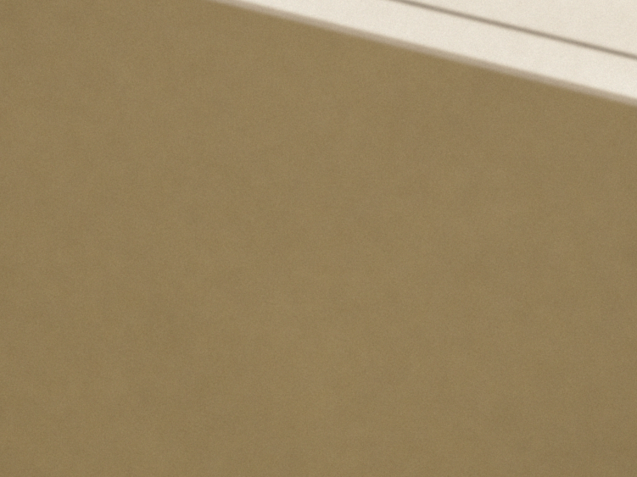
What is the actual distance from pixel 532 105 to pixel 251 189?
67mm

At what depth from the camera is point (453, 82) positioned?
227 millimetres

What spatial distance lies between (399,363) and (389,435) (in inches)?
1.06

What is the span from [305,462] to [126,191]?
0.302 ft

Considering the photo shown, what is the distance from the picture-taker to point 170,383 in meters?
0.315

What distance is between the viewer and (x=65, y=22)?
0.812 ft

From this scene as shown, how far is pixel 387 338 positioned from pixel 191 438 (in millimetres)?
78

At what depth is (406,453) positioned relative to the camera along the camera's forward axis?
303mm

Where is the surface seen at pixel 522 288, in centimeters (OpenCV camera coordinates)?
(4.3, 1.1, 25.5)

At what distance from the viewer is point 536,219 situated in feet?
0.793

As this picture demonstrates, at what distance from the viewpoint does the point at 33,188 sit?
28.3 cm

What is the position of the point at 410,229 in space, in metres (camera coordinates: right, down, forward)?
(0.019, -0.002, 0.254)

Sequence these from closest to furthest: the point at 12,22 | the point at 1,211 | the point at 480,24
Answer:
1. the point at 480,24
2. the point at 12,22
3. the point at 1,211

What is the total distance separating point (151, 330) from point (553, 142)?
122mm

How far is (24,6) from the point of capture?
24.8cm

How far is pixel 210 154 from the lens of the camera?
0.848ft

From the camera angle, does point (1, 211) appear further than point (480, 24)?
Yes

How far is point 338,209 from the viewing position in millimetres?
257

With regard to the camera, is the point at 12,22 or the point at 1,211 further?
the point at 1,211

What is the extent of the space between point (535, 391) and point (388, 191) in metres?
0.062

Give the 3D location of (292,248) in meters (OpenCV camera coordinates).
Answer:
(-0.006, 0.002, 0.269)

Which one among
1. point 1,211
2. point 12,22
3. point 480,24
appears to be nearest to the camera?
point 480,24
